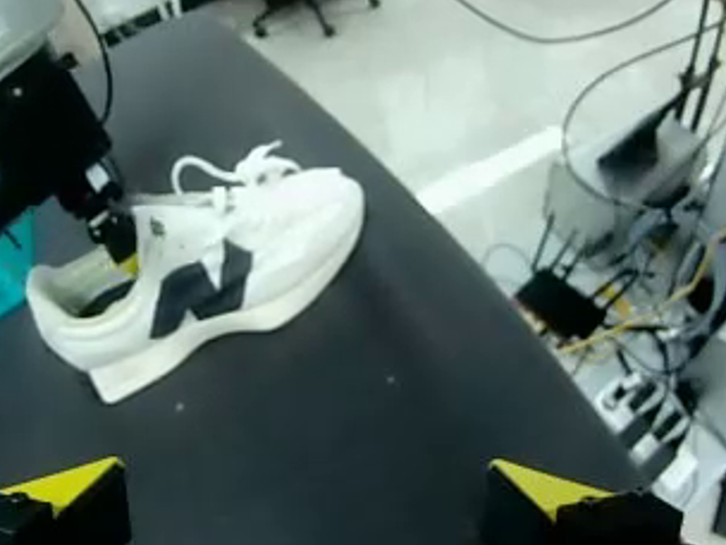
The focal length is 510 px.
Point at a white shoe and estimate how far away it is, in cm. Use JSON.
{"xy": [237, 256], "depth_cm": 38.0}
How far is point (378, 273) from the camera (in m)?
0.420
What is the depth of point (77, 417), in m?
0.395
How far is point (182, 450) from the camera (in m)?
0.360
